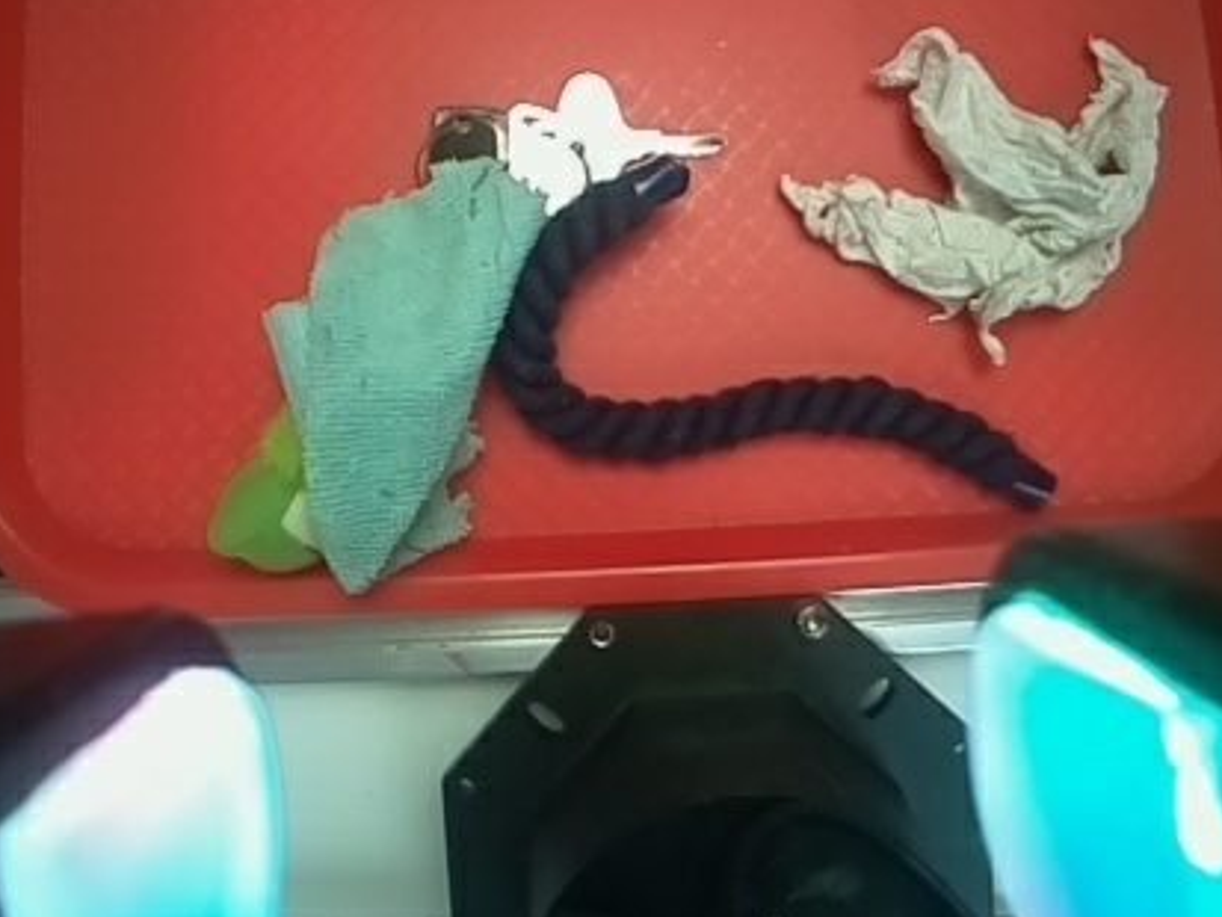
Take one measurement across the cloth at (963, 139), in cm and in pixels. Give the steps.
Actual span ≈ 9.1 cm
Opposite edges: (883, 69), (1111, 271)
Apparent span = √((1111 - 883)² + (271 - 69)²) = 305 px
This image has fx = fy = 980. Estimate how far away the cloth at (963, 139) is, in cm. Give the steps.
Distance = focal length · actual span / apparent span = 980 · 9.1 / 305 = 29.2 cm
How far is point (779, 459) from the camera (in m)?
0.283
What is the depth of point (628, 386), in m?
0.286
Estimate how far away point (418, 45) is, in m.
0.295
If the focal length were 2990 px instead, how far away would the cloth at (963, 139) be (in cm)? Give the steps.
Distance = focal length · actual span / apparent span = 2990 · 9.1 / 305 = 89.2 cm
